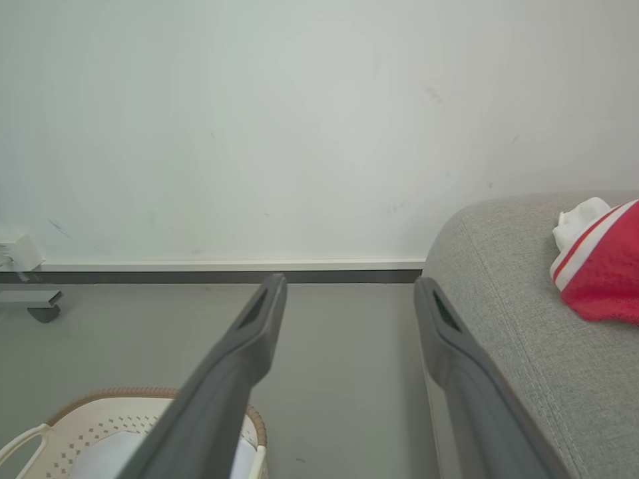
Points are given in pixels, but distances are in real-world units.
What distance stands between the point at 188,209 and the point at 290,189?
0.252m

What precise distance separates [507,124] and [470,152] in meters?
0.080

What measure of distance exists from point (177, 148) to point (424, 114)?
49.9cm

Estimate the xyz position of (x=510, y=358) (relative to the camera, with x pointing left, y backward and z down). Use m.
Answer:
(-0.148, -0.231, 0.092)

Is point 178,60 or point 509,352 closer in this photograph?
point 509,352

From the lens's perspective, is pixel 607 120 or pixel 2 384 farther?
pixel 2 384

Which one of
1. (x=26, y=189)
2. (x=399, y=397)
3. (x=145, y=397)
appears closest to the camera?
(x=145, y=397)

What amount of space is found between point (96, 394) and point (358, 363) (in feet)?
1.361

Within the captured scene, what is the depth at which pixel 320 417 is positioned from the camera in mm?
534

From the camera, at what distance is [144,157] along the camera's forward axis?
2.413 ft

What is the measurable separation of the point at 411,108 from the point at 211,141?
400mm

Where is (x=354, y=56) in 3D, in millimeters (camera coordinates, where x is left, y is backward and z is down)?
(-60, -575, -315)

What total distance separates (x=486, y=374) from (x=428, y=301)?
0.029 meters

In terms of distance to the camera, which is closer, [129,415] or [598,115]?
[129,415]

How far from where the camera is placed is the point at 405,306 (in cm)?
73.6

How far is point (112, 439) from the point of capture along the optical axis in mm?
466

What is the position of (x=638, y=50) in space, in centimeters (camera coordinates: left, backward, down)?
(-52.9, -48.3, -31.9)

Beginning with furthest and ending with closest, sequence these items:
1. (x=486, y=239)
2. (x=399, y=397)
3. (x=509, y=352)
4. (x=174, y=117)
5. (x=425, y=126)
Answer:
1. (x=174, y=117)
2. (x=425, y=126)
3. (x=399, y=397)
4. (x=486, y=239)
5. (x=509, y=352)

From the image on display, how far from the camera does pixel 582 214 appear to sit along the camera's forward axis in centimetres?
28.2

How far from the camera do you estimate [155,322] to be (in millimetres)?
786

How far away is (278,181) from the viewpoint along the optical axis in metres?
0.718

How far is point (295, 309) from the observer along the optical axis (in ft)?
2.532

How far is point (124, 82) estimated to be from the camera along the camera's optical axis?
660 mm
